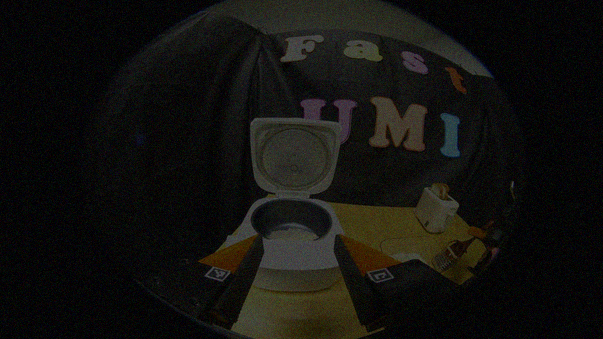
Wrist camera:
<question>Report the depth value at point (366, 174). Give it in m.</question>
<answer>0.730 m</answer>
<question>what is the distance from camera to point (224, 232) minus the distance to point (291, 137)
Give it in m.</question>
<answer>0.360 m</answer>
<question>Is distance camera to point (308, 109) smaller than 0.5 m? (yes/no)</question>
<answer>No</answer>
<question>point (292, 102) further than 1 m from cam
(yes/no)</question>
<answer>No</answer>
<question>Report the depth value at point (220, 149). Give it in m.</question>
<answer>0.633 m</answer>
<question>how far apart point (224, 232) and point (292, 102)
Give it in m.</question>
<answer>0.907 m</answer>
